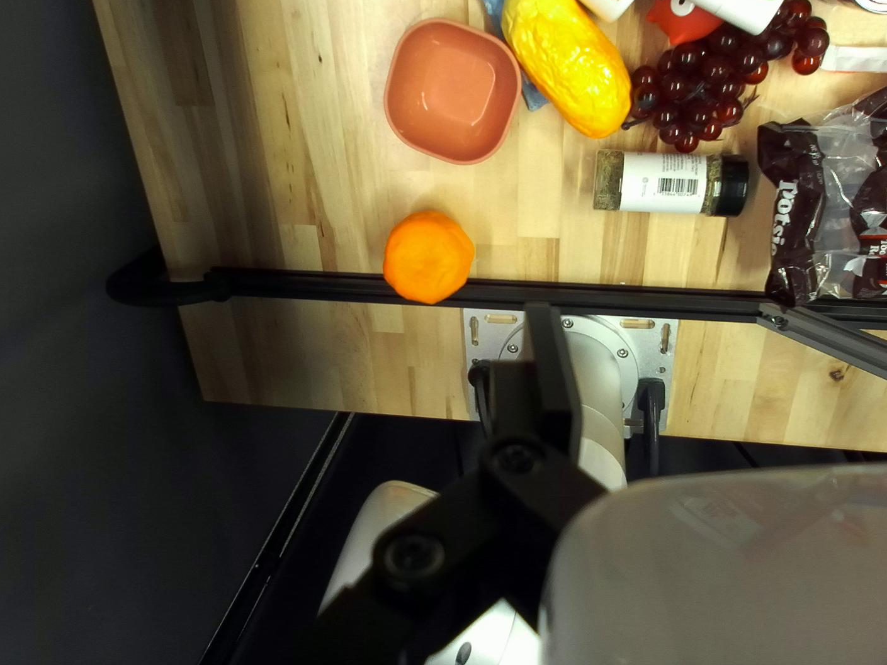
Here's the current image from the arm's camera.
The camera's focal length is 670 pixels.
Out of the pink bowl at pixel 455,71 and the orange at pixel 430,246, which is the smaller object in actual size?
Answer: orange
Does the spice jar at pixel 648,182 measure less than 0.072 m in width? Return a boolean.
Answer: True
The spice jar at pixel 648,182 is the destination. Which way should the pink bowl at pixel 455,71 be pushed: left or right?
Answer: right
To get to the spice jar at pixel 648,182 in this view, which way must the orange at pixel 430,246 slide, left or right?
Answer: right
To get the pink bowl at pixel 455,71 to the spice jar at pixel 648,182, which way does it have to go in the frame: down or up?
Answer: down
